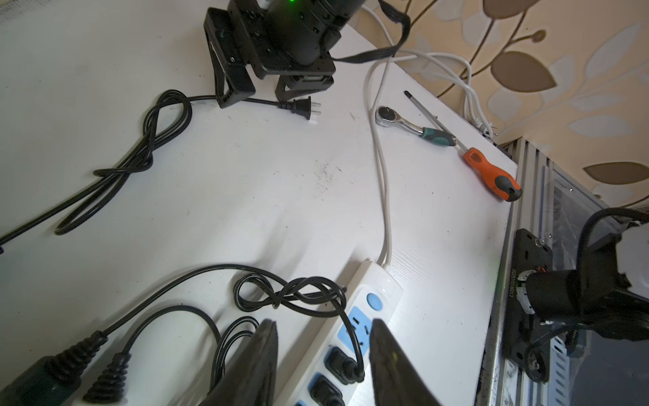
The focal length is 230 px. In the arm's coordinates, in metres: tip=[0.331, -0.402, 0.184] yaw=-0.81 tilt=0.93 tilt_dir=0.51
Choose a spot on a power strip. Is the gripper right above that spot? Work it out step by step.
Power strip: at (375, 292)
Where the gripper would land: (276, 318)
Offset right in the picture ≈ 0.101 m
Offset up in the picture ≈ 0.024 m
Picture right, in the arm's axes = (cos(yaw), sin(yaw)) = (cos(-0.81), sin(-0.81)) = (0.689, -0.724)
Picture up, in the arm's axes = (-sin(yaw), cos(yaw)) = (0.724, 0.689)
Move = offset right × picture right + offset up × picture up = 0.101 × (0.689, -0.724) + 0.024 × (0.724, 0.689) = (0.087, -0.057) m
Target = tip + move = (0.331, -0.402) + (0.087, -0.057) = (0.418, -0.459) m
Length of the move = √(0.087² + (-0.057)²) = 0.104 m
Lined up (within 0.02 m)? 0.104 ≥ 0.02, so no
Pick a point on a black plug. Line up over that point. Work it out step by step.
Black plug: at (301, 106)
Where the gripper would land: (276, 318)
Offset right in the picture ≈ 0.012 m
Offset up in the picture ≈ 0.254 m
Picture right, in the arm's axes = (cos(yaw), sin(yaw)) = (cos(-0.81), sin(-0.81)) = (0.689, -0.724)
Picture up, in the arm's axes = (-sin(yaw), cos(yaw)) = (0.724, 0.689)
Move = offset right × picture right + offset up × picture up = 0.012 × (0.689, -0.724) + 0.254 × (0.724, 0.689) = (0.192, 0.166) m
Target = tip + move = (0.331, -0.402) + (0.192, 0.166) = (0.523, -0.236) m
Length of the move = √(0.192² + 0.166²) = 0.254 m
Lined up before moving (within 0.02 m)? 0.254 ≥ 0.02, so no
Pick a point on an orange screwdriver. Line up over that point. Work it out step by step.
Orange screwdriver: at (499, 181)
Where the gripper would land: (276, 318)
Offset right in the picture ≈ 0.346 m
Offset up in the picture ≈ 0.187 m
Picture right, in the arm's axes = (cos(yaw), sin(yaw)) = (cos(-0.81), sin(-0.81)) = (0.689, -0.724)
Picture up, in the arm's axes = (-sin(yaw), cos(yaw)) = (0.724, 0.689)
Move = offset right × picture right + offset up × picture up = 0.346 × (0.689, -0.724) + 0.187 × (0.724, 0.689) = (0.374, -0.122) m
Target = tip + move = (0.331, -0.402) + (0.374, -0.122) = (0.705, -0.524) m
Length of the move = √(0.374² + (-0.122)²) = 0.393 m
Lined up before moving (within 0.02 m)? 0.393 ≥ 0.02, so no
